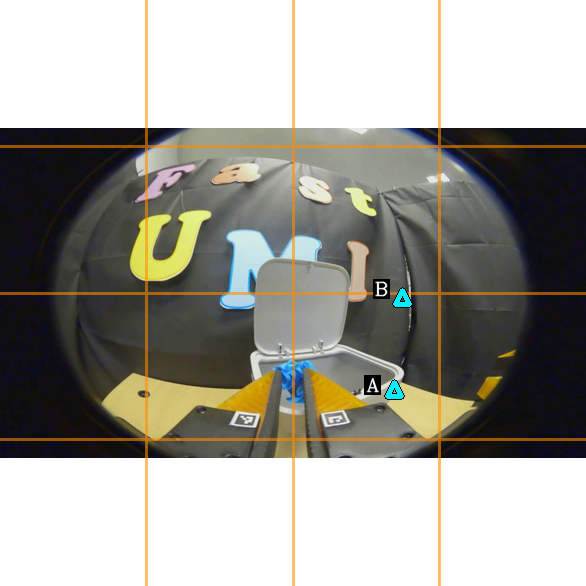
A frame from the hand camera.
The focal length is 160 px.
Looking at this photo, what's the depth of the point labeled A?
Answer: around 14.9 centimetres
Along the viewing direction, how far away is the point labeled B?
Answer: around 82.4 centimetres
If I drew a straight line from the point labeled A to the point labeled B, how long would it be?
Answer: around 87.4 centimetres
